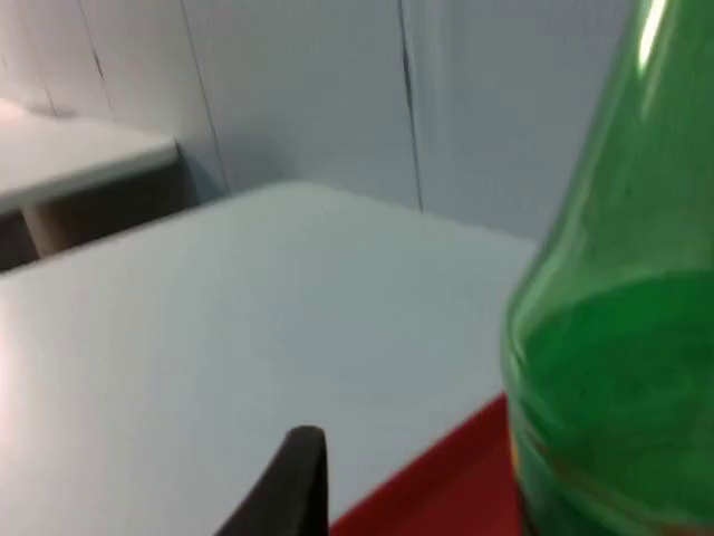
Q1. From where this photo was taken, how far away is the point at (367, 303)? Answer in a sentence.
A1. The estimated depth of the point at (367, 303) from the camera is 46.6 cm.

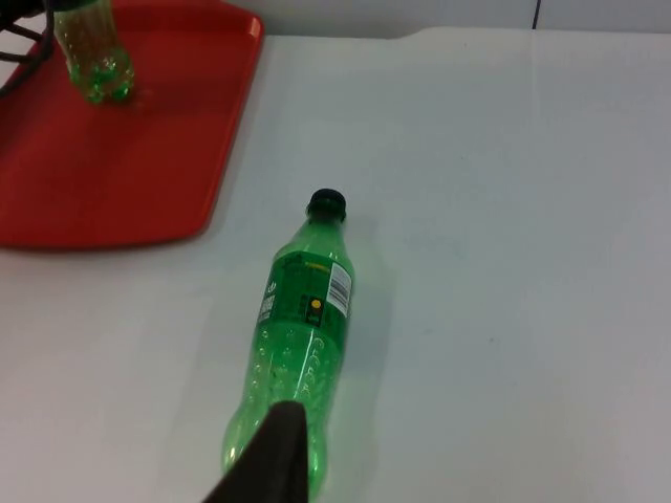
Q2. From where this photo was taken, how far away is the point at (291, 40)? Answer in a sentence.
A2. The estimated depth of the point at (291, 40) from the camera is 72.8 cm.

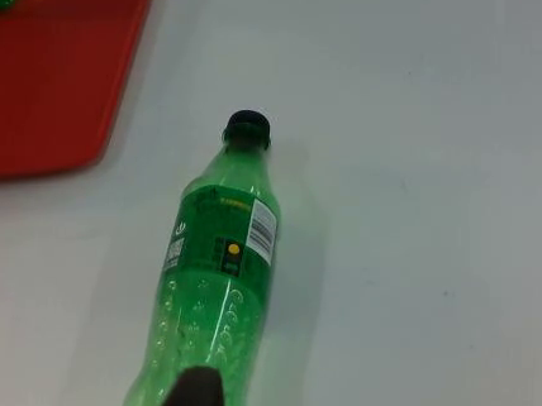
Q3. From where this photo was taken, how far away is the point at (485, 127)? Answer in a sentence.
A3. The estimated depth of the point at (485, 127) from the camera is 54.8 cm.

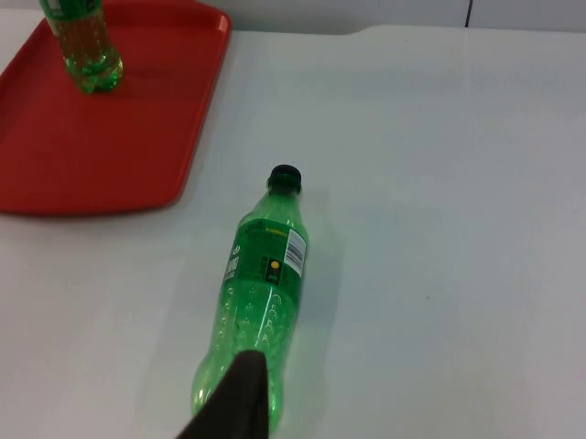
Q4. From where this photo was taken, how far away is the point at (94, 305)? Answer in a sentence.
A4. The estimated depth of the point at (94, 305) from the camera is 46.9 cm.

